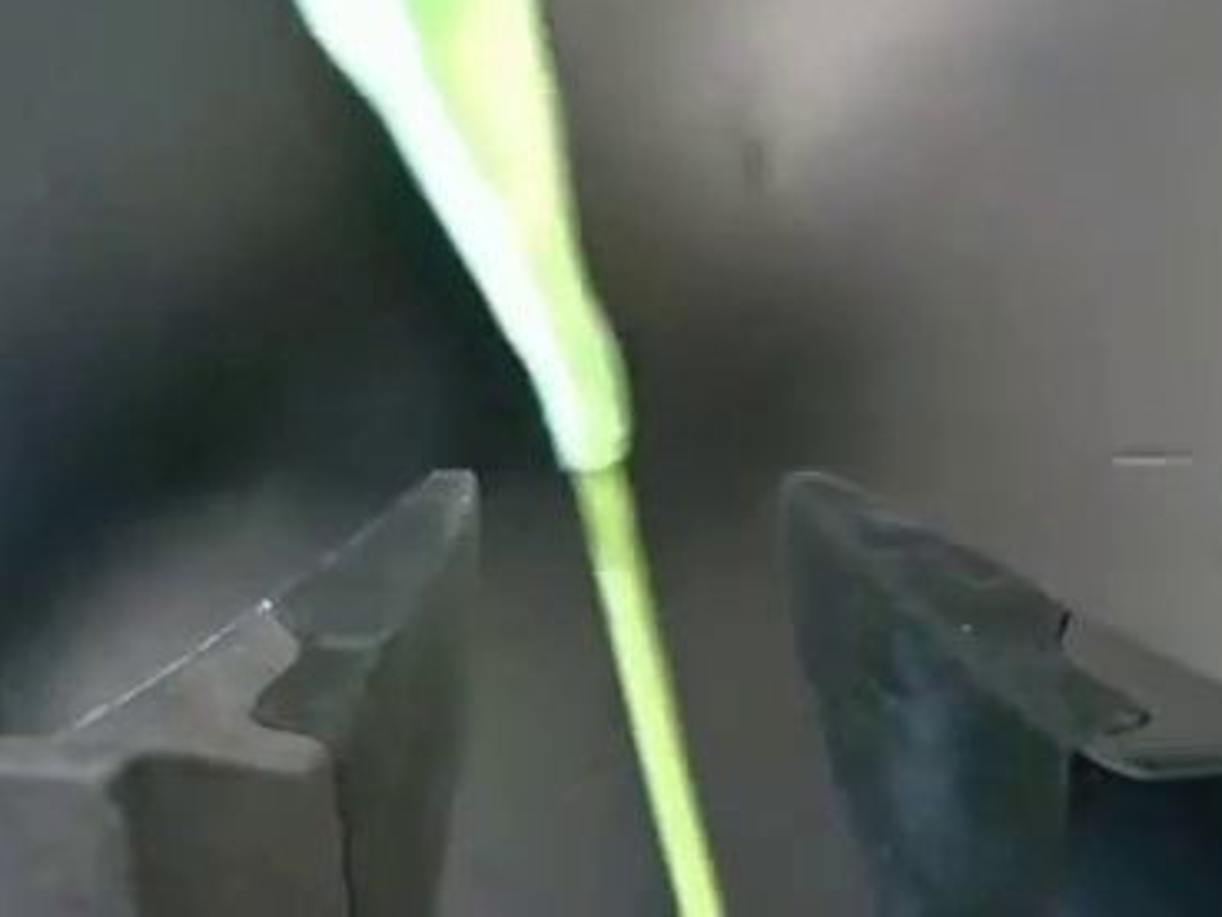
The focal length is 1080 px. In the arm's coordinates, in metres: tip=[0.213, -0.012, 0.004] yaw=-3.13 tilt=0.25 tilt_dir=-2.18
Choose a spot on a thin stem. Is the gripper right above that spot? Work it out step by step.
Thin stem: at (635, 686)
Going straight down, the gripper lands at: (603, 472)
Error right in the image: about 0.005 m
Error up in the image: about -0.028 m
Image right, in the arm's axes = (cos(yaw), sin(yaw)) = (cos(-3.13), sin(-3.13)) = (-1.000, -0.012)
Image up, in the arm's axes = (-sin(yaw), cos(yaw)) = (0.012, -1.000)
Move = error right * image right + error up * image up = 0.005 * (-1.000, -0.012) + (-0.028) * (0.012, -1.000) = (-0.005, 0.028) m
Goal = tip + move = (0.213, -0.012) + (-0.005, 0.028) = (0.208, 0.016) m
Distance to move = sqrt((-0.005)^2 + 0.028^2) = 0.028 m
Lined up (within 0.02 m)? 0.028 >= 0.02, so no
